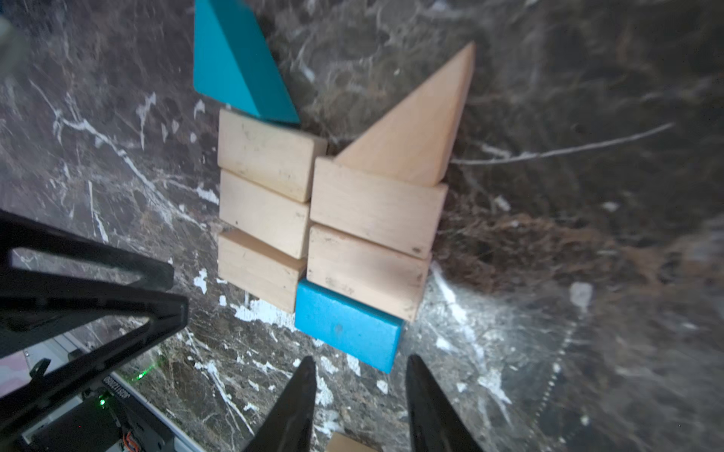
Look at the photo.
Measured point to point, the wooden block at (313, 234) and the surface at (141, 294) are 0.072 m apart.
The wooden block at (313, 234) is at a depth of 0.130 m.
Checking the surface at (496, 124) against the surface at (228, 402), the farther from the camera turns out to be the surface at (228, 402).
From the lens, the surface at (618, 353) is about 0.102 m away.
The surface at (355, 160) appears at a camera distance of 0.096 m.
Of the surface at (141, 294) and the surface at (143, 97), the more distant from the viewpoint is the surface at (143, 97).
From where the picture was taken, the surface at (410, 254) is about 0.113 m away.
